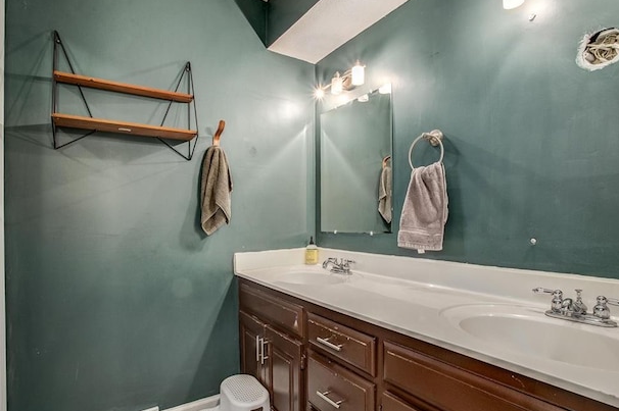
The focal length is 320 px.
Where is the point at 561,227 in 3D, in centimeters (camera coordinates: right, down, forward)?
(89, 8, 115)

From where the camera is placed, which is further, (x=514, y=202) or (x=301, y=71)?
(x=301, y=71)

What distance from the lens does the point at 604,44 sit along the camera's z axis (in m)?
1.06

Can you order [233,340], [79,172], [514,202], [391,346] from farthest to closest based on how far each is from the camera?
[233,340]
[79,172]
[514,202]
[391,346]

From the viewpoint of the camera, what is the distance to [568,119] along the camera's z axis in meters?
1.14

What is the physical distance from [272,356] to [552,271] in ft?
4.24

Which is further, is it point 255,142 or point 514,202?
point 255,142

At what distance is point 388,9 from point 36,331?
2.43 meters

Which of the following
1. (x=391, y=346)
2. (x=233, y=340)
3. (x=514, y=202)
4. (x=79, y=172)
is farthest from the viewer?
(x=233, y=340)

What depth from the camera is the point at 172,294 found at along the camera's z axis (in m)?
1.84

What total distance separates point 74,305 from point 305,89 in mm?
1923

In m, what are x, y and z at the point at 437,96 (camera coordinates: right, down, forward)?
(0.62, -0.53, 1.57)

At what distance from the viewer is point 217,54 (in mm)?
2007

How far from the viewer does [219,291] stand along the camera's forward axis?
1990 millimetres

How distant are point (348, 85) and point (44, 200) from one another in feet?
5.83

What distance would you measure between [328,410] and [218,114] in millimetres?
1682

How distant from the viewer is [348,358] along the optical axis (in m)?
1.18

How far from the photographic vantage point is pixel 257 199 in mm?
2141

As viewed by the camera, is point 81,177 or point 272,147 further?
point 272,147

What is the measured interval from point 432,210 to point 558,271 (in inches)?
19.9

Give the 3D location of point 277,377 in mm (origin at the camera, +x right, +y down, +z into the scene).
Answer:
(-161, 862, 1617)

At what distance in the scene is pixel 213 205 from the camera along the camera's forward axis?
1903 mm

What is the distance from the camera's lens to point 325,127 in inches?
91.1
